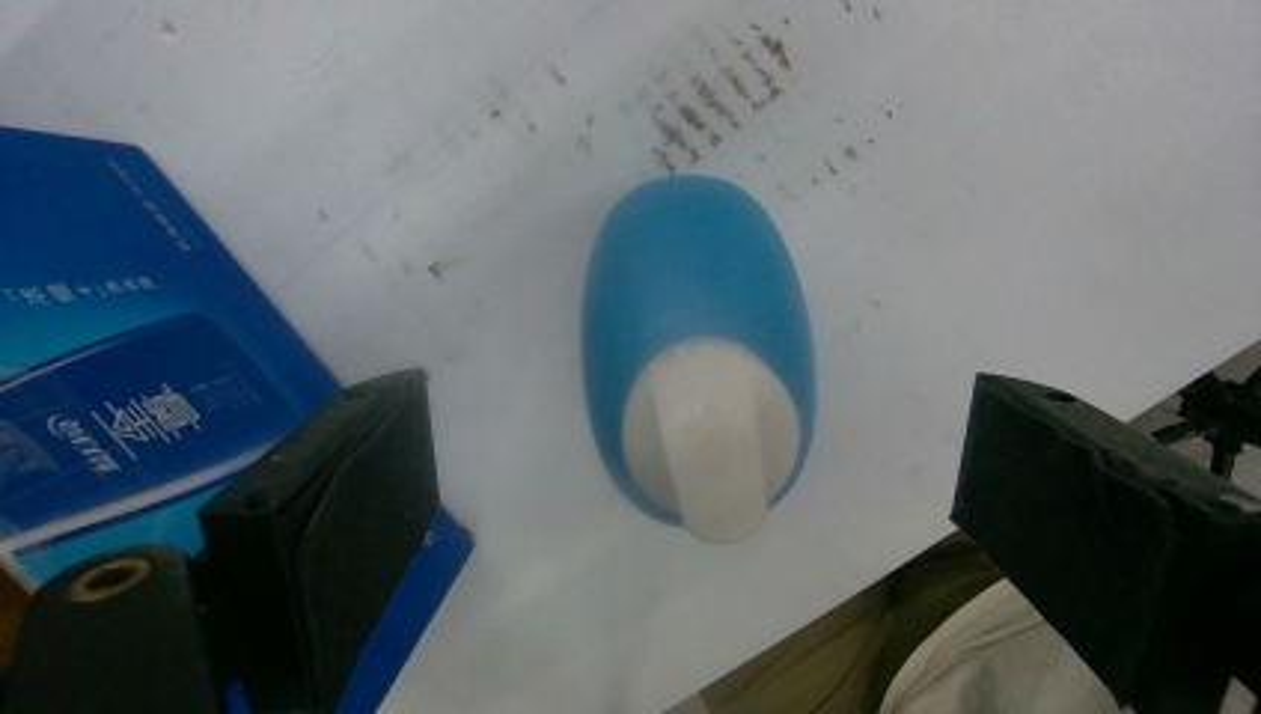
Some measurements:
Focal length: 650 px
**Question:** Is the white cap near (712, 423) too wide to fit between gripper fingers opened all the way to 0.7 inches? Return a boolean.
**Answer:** true

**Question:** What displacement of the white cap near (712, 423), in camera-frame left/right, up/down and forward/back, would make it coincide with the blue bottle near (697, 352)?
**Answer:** left by 0.1 inches, up by 0.5 inches, forward by 0.3 inches

